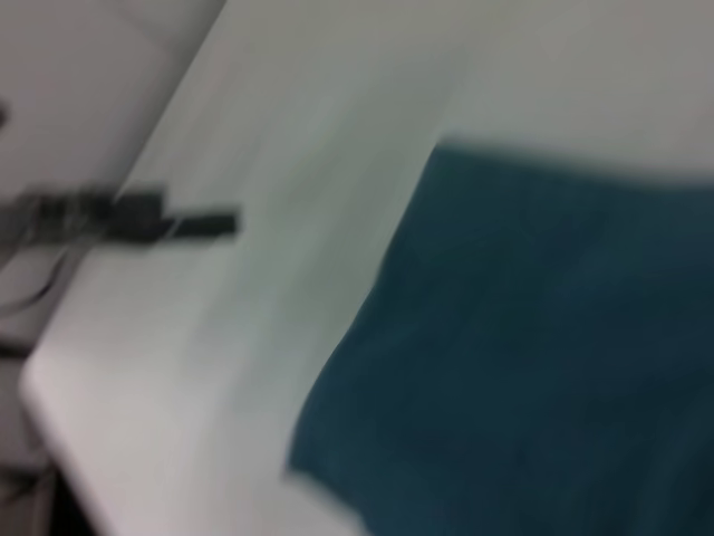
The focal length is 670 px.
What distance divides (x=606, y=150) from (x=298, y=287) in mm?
232

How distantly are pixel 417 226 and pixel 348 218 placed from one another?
0.229 feet

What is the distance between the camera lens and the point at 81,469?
59.4 centimetres

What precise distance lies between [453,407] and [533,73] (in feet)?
0.695

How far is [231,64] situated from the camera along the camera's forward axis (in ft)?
2.275

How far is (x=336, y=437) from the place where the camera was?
410 millimetres

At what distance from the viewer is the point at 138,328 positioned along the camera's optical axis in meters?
0.616

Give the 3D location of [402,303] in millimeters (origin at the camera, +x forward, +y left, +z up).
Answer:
(418, -24, -20)

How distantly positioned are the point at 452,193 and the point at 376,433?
15.5cm

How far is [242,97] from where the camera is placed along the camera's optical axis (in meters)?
0.652

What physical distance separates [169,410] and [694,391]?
393 millimetres

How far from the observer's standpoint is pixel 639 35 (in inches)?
15.07

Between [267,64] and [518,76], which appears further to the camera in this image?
[267,64]

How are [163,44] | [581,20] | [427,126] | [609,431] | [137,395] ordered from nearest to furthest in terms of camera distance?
[609,431] < [581,20] < [427,126] < [137,395] < [163,44]

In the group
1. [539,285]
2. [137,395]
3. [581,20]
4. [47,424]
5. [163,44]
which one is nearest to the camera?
[539,285]

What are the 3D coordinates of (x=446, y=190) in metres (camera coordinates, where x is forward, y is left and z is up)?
(0.429, -0.053, 0.051)

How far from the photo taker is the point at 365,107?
522 millimetres

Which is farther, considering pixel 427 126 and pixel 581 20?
pixel 427 126

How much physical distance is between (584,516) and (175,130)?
0.573 m

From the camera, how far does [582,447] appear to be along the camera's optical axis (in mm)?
312

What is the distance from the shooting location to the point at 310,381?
1.477 ft

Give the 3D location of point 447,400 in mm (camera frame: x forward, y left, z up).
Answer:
(372, -46, -71)

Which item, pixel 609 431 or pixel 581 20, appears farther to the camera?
pixel 581 20
